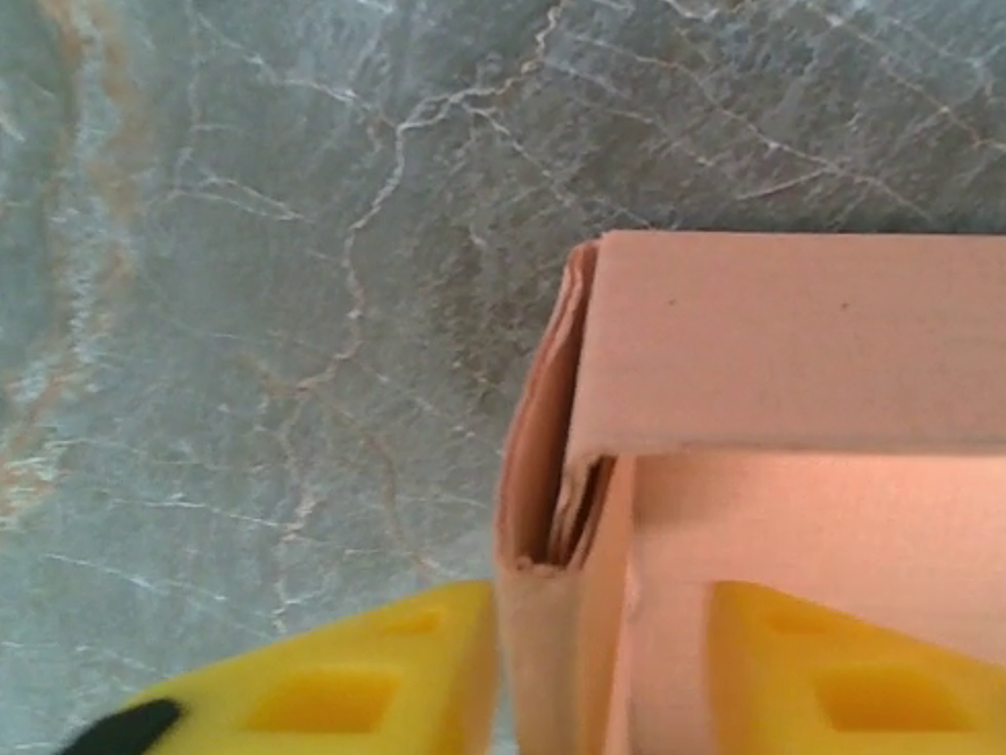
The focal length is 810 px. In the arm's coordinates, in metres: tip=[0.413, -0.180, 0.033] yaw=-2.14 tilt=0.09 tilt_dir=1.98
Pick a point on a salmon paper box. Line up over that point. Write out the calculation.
Salmon paper box: pixel (976, 444)
Where the gripper would land: (605, 527)
Offset right in the image ≈ 0.026 m
Offset up in the image ≈ 0.044 m
Image right, in the arm's axes = (cos(yaw), sin(yaw)) = (cos(-2.14), sin(-2.14)) = (-0.539, -0.842)
Image up, in the arm's axes = (-sin(yaw), cos(yaw)) = (0.842, -0.539)
Move = offset right · image right + offset up · image up = 0.026 · (-0.539, -0.842) + 0.044 · (0.842, -0.539) = (0.023, -0.046) m
New position = tip + move = (0.413, -0.180) + (0.023, -0.046) = (0.436, -0.226) m
Length of the move = √(0.023² + (-0.046)²) = 0.051 m
Lined up already (within 0.02 m)? 0.051 ≥ 0.02, so no
